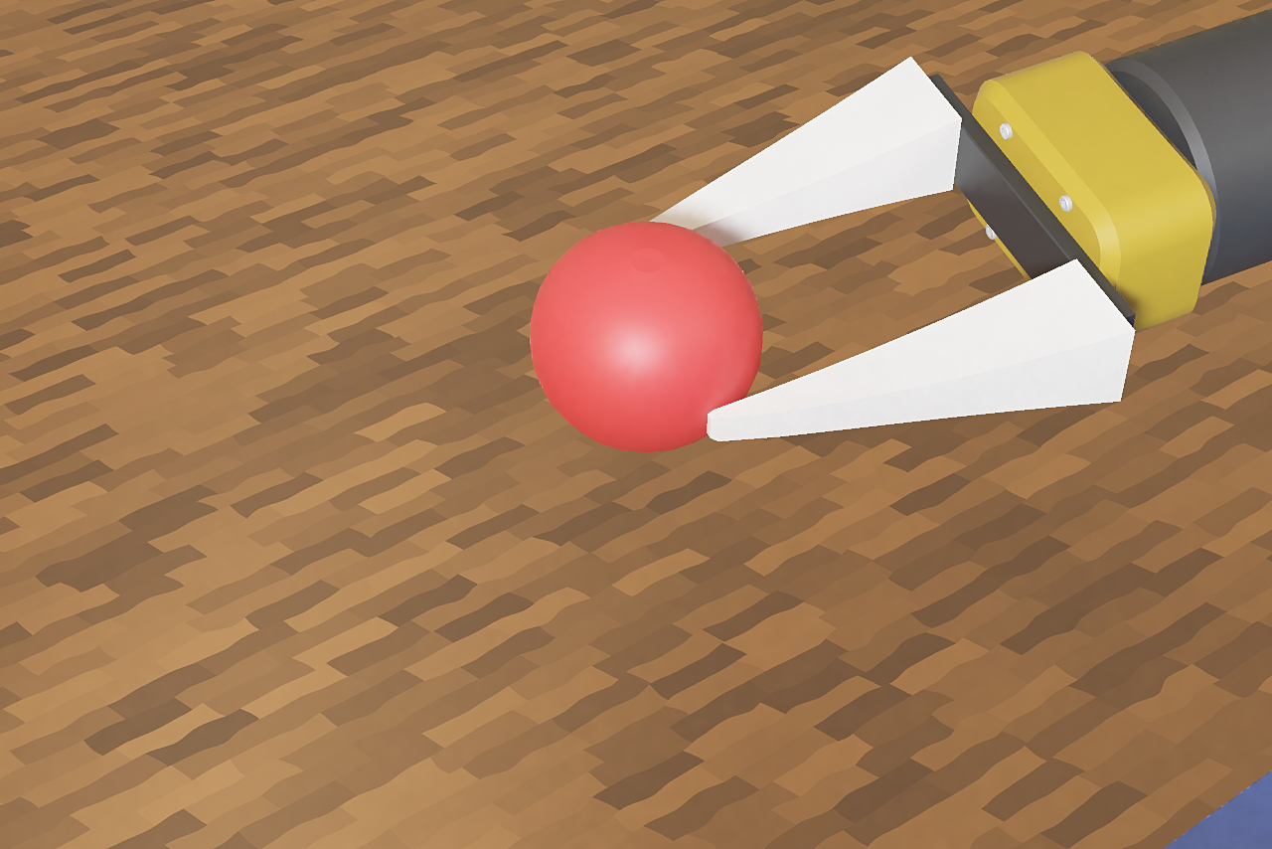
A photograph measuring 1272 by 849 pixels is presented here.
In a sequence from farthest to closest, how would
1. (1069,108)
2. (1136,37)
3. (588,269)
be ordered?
(1136,37) > (1069,108) > (588,269)

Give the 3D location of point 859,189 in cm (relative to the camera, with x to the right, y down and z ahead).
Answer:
(6.8, -7.1, 82.7)

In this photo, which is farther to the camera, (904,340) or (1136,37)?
(1136,37)

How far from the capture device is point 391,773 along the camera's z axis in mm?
1951

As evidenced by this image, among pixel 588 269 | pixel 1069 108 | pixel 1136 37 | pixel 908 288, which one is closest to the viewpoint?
pixel 588 269

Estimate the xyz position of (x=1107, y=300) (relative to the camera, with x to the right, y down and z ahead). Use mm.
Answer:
(134, -35, 774)

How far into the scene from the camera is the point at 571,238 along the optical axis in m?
2.75

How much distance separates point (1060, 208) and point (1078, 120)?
28 mm

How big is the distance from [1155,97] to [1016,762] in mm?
1193

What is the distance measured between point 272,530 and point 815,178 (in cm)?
149.2

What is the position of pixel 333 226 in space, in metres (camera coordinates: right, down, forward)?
(-0.310, -0.203, 2.791)

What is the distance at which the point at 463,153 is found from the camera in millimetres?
2950

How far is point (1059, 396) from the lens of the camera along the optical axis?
30.70 inches

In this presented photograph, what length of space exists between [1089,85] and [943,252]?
1892 millimetres

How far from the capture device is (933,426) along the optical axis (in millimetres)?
2383

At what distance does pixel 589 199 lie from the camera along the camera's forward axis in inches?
111.56

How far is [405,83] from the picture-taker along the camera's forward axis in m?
3.14

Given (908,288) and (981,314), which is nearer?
(981,314)

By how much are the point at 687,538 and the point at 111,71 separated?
1275 millimetres

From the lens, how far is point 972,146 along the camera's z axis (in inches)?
32.44

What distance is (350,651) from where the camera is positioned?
2.09 m

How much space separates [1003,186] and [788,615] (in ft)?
4.35
